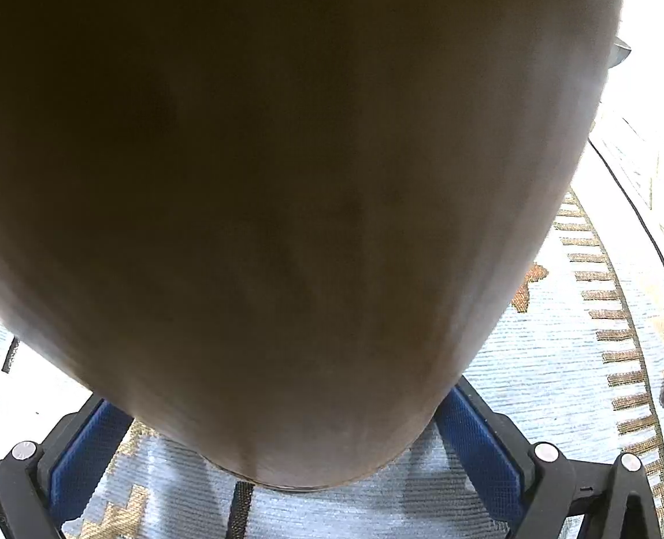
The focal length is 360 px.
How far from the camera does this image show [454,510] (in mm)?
90

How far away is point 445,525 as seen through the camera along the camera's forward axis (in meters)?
0.087

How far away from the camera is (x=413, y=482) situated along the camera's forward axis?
0.319ft

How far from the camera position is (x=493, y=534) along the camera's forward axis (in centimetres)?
8.3

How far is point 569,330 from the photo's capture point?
0.406 ft

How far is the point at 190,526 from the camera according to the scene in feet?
0.289

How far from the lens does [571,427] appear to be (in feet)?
0.333

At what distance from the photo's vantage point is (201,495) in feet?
0.313

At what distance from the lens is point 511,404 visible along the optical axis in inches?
4.31
